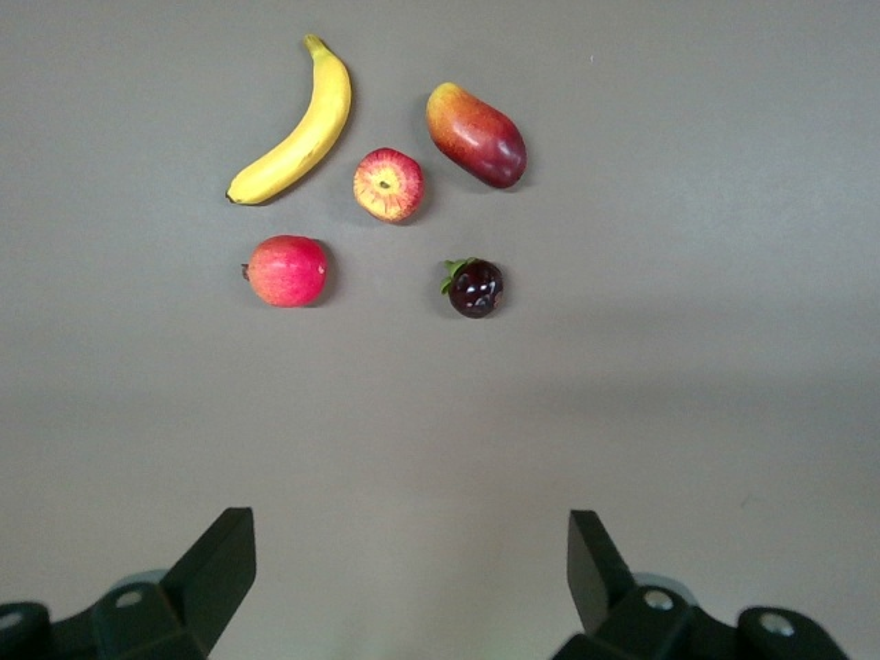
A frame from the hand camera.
Question: Would the dark fruit at (475, 282) go between two walls 10 centimetres apart?
Answer: Yes

Question: Need depth of the plain red round fruit at (285, 271) from the camera. No need to be exact. Write numbers in words.
Answer: Fifty-three centimetres

Question: Depth to the dark fruit at (475, 282), please. No need to be exact. Write numbers in words.
Answer: Fifty-four centimetres

Question: How wide is the plain red round fruit at (285, 271) from the gripper's point of view? No need to be exact. Write numbers in words.
Answer: Eight centimetres

